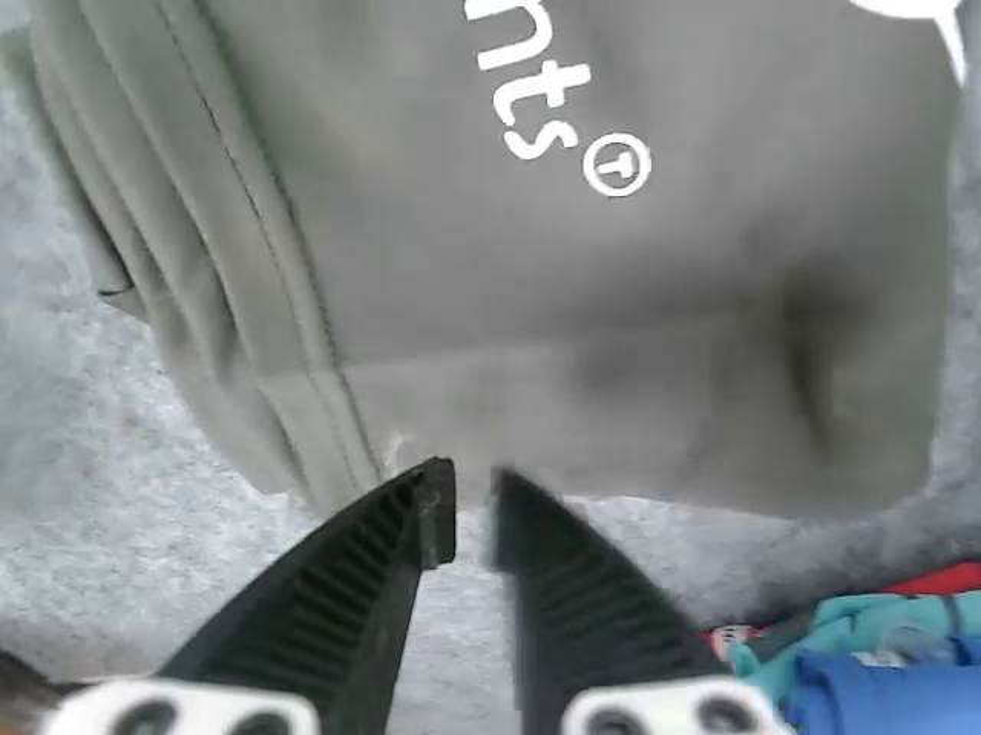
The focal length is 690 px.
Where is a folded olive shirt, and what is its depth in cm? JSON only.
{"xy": [613, 305], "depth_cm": 16.3}
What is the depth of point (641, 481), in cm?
19.1
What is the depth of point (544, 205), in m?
0.156
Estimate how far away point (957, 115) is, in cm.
14.3
